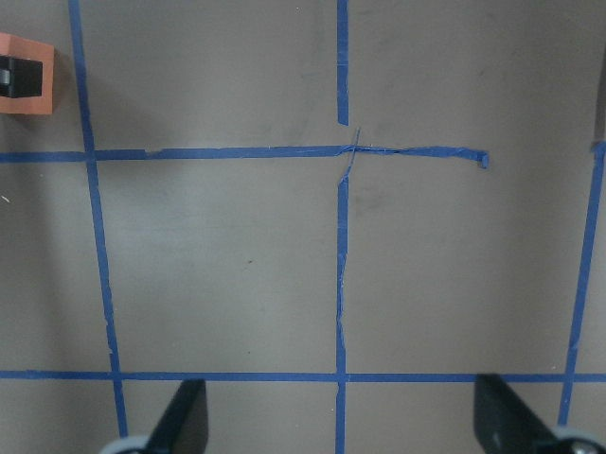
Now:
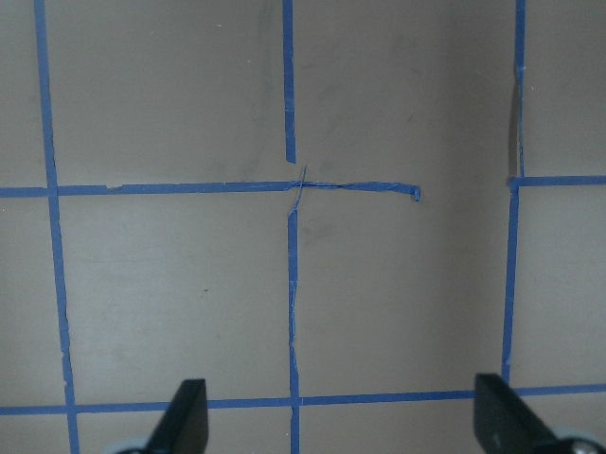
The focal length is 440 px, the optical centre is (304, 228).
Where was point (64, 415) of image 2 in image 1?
[110, 381]
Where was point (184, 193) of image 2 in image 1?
[226, 158]
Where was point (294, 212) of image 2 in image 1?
[346, 179]
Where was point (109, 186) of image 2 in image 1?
[148, 151]
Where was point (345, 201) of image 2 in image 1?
[402, 168]
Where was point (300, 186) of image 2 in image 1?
[353, 151]
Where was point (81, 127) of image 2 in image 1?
[117, 86]
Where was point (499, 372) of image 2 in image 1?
[564, 357]
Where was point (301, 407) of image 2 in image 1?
[347, 383]
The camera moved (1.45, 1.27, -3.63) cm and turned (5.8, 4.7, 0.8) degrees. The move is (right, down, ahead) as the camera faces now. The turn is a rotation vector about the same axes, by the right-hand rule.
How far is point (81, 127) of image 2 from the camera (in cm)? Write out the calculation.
Match in image 1: (117, 86)
Lens distortion: small
Corrected for the turn = (117, 86) rotated by (-5.8, -4.7, -0.8) degrees = (77, 132)
Shift in y = 132 - 127 = 5 px, too small to triangulate
Depth: about 43.9 cm
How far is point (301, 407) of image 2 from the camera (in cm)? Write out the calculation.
Match in image 1: (347, 383)
Lens distortion: small
Corrected for the turn = (347, 383) rotated by (-5.8, -4.7, -0.8) degrees = (314, 434)
Shift in y = 434 - 407 = 27 px
Pixels from centre = 434 - 228 = 206 px
Depth = (focal length * move down - pixels from centre * move ahead) / shift = (440 * 1.27 - 206 * (-3.63)) / 27 = (558.8 - (-747.78)) / 27 = 1306.58 / 27 = 48.4 cm
